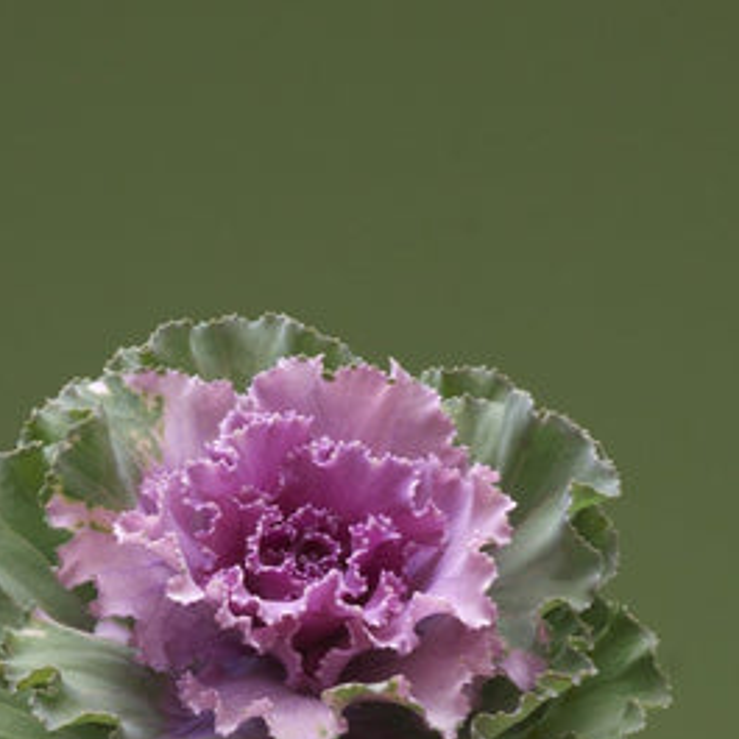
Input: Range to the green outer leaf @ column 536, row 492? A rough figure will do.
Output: Approx. 36 inches.
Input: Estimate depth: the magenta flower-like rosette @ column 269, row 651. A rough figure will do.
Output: Approx. 34 inches.
